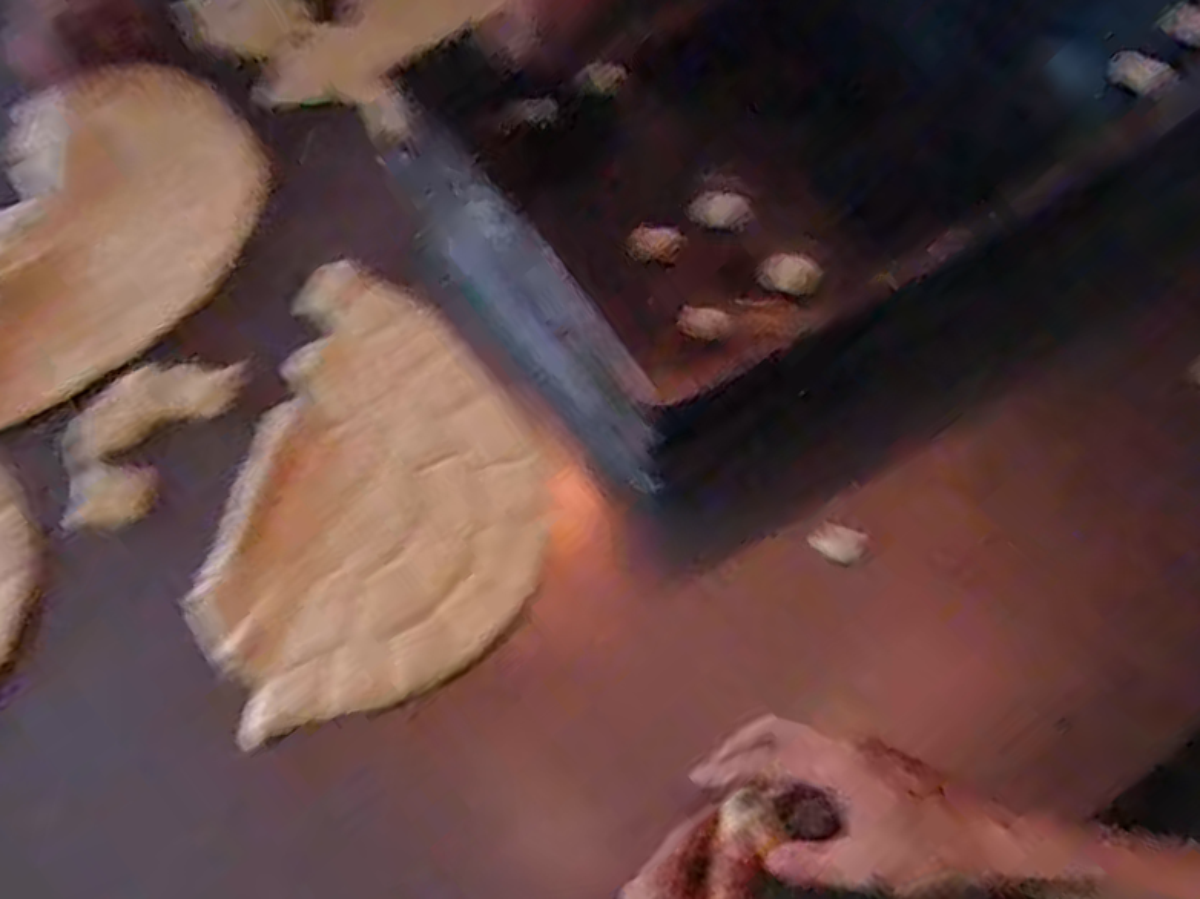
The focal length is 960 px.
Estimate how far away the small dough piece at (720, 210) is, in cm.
69.7
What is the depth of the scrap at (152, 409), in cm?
72.1
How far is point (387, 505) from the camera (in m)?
0.68
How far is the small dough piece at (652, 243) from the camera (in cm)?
68.0
